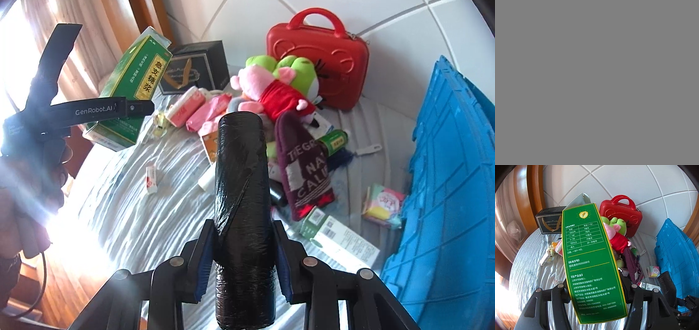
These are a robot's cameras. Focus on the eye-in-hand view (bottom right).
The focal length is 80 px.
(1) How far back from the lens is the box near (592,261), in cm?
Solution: Depth: 8.4 cm.
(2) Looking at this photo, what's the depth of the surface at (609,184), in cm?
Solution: It's roughly 42.6 cm from the lens.
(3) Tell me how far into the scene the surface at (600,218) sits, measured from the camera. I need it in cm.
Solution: Approximately 10.2 cm.
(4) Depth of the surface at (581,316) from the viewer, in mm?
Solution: Maybe 61 mm.
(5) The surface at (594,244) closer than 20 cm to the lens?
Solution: yes
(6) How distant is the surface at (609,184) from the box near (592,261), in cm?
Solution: Somewhere around 62.5 cm.
